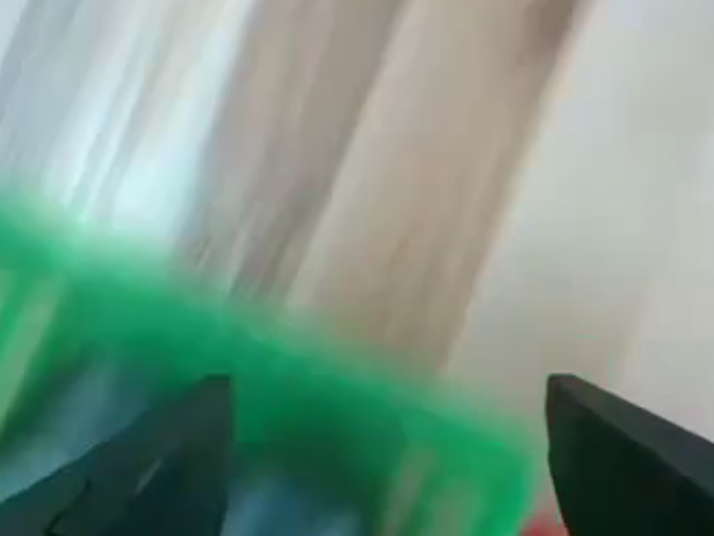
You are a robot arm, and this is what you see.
[request] is the green basket near (16,299) more right than the gripper fingers
Reply YES or NO.
[reply] NO.
[request] How far forward until the jaws are level with the green basket near (16,299) in centimetres? A rough figure will do.
[reply] Still 2 cm.
